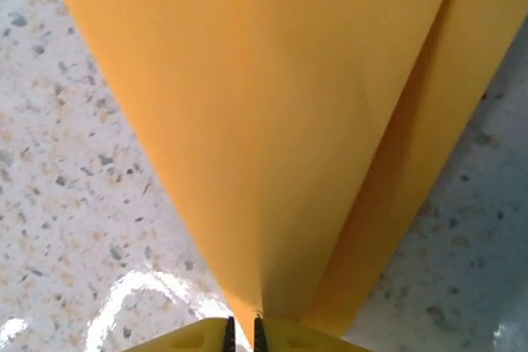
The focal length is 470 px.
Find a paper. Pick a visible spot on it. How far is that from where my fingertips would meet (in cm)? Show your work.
Where the fingertips would meet: at (244, 340), depth ≈ 9.3 cm
Paper: at (481, 17), depth ≈ 6.5 cm
Ahead = object depth - fingertip depth = 6.5 - 9.3 = -2.8 cm
Right of the fingertips ≈ 3.3 cm
Down from the fingertips ≈ -5.6 cm
Total distance = sqrt(ahead^2 + right^2 + down^2) = sqrt((-2.8)^2 + 3.3^2 + (-5.6)^2) = 7.1 cm
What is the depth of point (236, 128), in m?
0.09
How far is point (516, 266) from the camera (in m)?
0.08
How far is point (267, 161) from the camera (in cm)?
8.6
